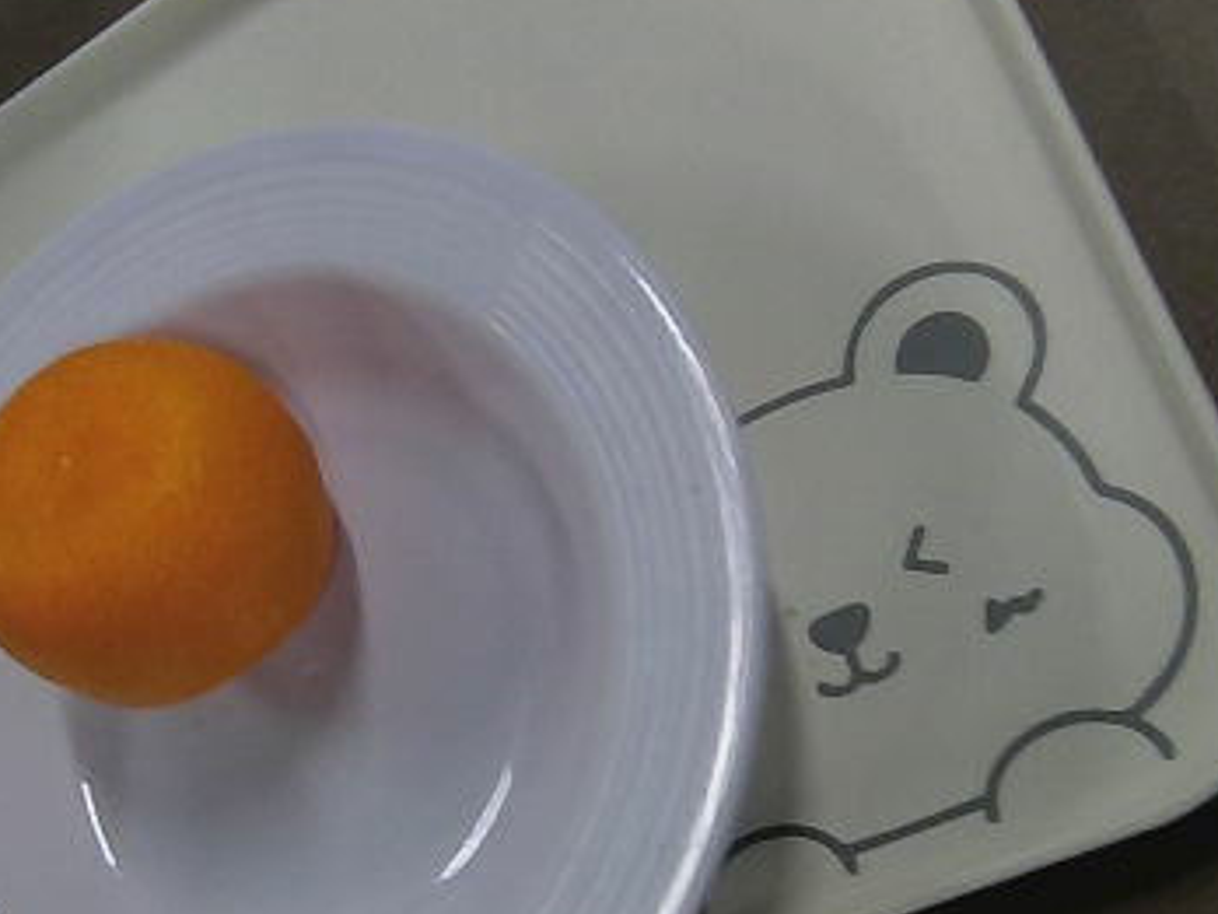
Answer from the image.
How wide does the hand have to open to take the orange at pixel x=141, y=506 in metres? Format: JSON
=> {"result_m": 0.067}
